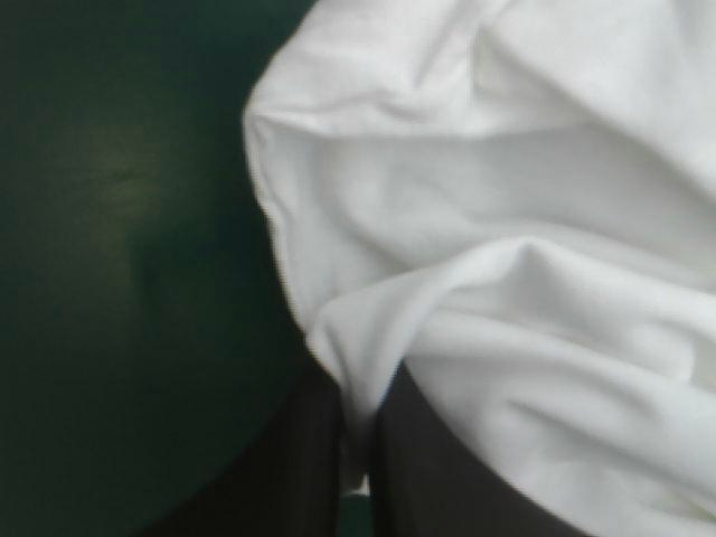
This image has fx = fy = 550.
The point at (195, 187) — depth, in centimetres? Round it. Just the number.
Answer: 11
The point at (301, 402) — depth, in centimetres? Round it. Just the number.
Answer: 9
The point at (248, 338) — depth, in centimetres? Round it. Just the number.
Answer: 12
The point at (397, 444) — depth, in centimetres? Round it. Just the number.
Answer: 8
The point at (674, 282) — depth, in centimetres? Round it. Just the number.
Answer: 10
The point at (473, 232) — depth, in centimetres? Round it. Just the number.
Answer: 10
